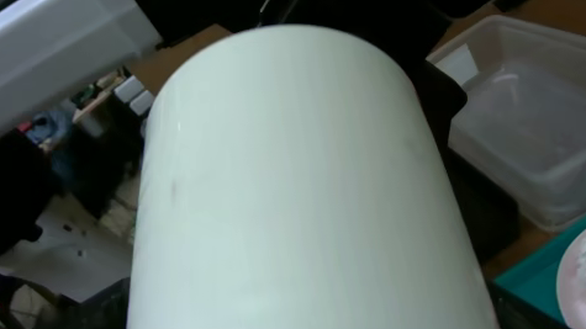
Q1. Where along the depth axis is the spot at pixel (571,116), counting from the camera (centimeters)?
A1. It's about 52.4 cm away.

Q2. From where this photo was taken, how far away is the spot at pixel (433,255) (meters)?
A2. The camera is 0.067 m from the spot at pixel (433,255).

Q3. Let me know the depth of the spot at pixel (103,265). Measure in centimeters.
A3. Maybe 33.9 cm.

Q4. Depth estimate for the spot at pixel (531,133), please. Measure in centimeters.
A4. Maybe 54.7 cm.

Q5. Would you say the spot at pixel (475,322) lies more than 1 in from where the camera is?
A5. Yep.

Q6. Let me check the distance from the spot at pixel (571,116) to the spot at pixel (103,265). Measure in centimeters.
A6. 58.6 cm or so.

